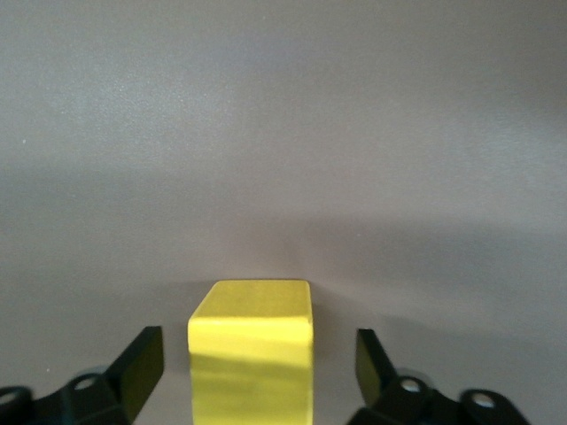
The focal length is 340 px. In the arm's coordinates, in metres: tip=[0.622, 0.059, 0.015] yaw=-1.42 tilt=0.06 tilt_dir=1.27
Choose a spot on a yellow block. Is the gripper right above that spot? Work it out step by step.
Yellow block: pixel (251, 328)
Going straight down, the gripper lands at: (263, 338)
Error right in the image: about -0.002 m
Error up in the image: about 0.016 m
Image right, in the arm's axes = (cos(yaw), sin(yaw)) = (cos(-1.42), sin(-1.42)) = (0.150, -0.989)
Image up, in the arm's axes = (-sin(yaw), cos(yaw)) = (0.989, 0.150)
Move = error right * image right + error up * image up = -0.002 * (0.150, -0.989) + 0.016 * (0.989, 0.150) = (0.016, 0.004) m
New position = tip + move = (0.622, 0.059) + (0.016, 0.004) = (0.638, 0.063) m
Distance to move = sqrt(0.016^2 + 0.004^2) = 0.016 m
Lined up (within 0.02 m)? 0.016 < 0.02, so yes
